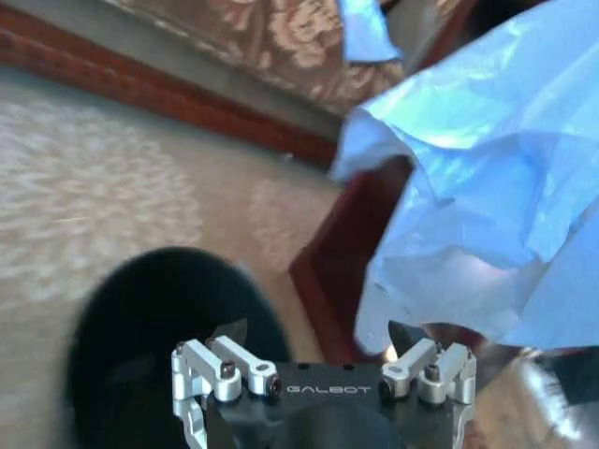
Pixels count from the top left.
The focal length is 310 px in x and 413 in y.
what depth is the spot at 72,49 at
No need to be exact.
Approx. 24 inches

camera to the spot at 467,23 distance pls
No need to be exact.
Approx. 23 inches

Please identify which of the spot at 317,128 and the spot at 347,278 is nearest the camera.
The spot at 347,278

Depth of the spot at 24,283 from the viewer? No need to be exact.
Approx. 19 inches

What's the depth of the spot at 89,344 in this frame? No need to be exact.
Approx. 11 inches

How much distance separates the camera from the spot at 273,81? No need to be exact.
Approx. 31 inches

how far is it the spot at 317,128 to the spot at 89,344
No need to be exact.
Approx. 36 inches

Q: distance between the spot at 347,278 and the spot at 467,23? No need to be exact.
Approx. 19 inches

